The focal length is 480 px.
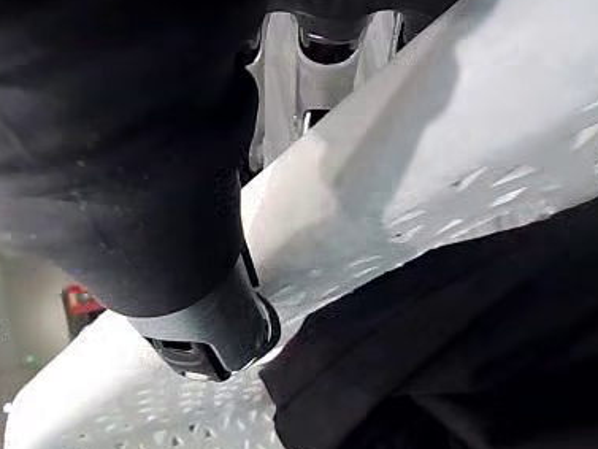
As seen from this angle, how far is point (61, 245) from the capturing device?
0.215ft

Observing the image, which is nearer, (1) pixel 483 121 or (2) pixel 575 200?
(1) pixel 483 121

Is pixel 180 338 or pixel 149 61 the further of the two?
pixel 180 338

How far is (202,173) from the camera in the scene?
0.210ft

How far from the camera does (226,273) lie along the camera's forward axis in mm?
83

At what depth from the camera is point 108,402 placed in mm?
150

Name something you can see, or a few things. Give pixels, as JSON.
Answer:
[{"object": "black cloth", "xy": [517, 418]}]

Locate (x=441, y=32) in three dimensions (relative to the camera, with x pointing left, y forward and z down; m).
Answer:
(-0.021, 0.078, -0.029)

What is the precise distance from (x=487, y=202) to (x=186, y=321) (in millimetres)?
64

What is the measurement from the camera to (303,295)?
4.75 inches

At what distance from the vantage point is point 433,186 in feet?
0.29

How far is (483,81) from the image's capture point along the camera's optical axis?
0.254 feet

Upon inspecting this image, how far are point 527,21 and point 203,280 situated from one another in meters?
0.06

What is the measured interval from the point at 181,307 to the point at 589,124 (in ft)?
0.24

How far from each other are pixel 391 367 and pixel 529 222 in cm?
5.0

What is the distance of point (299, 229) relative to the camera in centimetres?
9.9

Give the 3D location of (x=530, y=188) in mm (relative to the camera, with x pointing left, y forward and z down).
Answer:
(-46, 101, -7)
